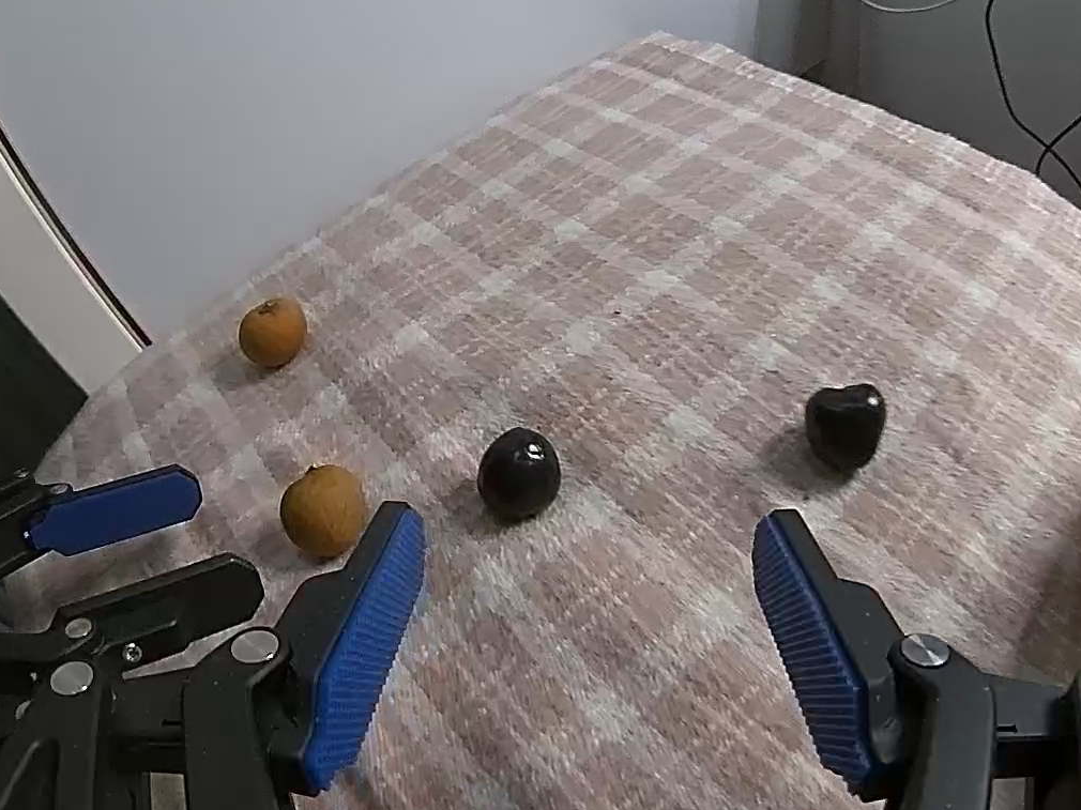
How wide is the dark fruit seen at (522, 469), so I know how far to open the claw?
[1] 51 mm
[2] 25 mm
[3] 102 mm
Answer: [2] 25 mm
